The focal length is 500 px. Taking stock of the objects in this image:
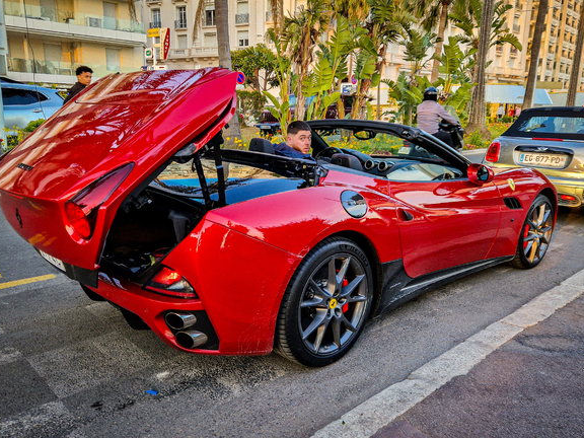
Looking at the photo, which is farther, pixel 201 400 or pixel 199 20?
pixel 199 20

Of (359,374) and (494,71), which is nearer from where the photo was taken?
(359,374)

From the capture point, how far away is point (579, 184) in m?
6.47

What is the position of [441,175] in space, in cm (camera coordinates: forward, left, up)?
(378, -113, 33)

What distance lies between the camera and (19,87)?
1241 cm

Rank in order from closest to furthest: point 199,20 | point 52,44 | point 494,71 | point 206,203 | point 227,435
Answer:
1. point 227,435
2. point 206,203
3. point 199,20
4. point 52,44
5. point 494,71

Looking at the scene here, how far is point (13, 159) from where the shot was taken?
2.69 meters

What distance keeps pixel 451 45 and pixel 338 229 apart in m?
15.5

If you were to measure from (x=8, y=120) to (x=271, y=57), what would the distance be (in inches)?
256

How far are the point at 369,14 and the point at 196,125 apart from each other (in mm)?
20971

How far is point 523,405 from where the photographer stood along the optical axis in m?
2.49

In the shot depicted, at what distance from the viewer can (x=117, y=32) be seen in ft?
116

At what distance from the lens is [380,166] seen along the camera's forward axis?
3497mm

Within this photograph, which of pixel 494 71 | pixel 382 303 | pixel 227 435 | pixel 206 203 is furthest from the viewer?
pixel 494 71

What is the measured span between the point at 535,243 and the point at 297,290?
10.3ft

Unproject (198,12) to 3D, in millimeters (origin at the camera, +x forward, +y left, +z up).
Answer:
(12652, 2362, 5200)

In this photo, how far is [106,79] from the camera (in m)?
3.23

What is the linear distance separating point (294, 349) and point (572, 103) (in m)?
31.0

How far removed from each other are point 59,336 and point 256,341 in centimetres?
143

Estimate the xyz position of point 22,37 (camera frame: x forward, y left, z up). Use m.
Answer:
(32.88, 17.54, 11.86)

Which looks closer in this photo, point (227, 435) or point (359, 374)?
point (227, 435)

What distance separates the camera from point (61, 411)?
2363mm

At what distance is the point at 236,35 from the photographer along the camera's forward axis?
165 feet
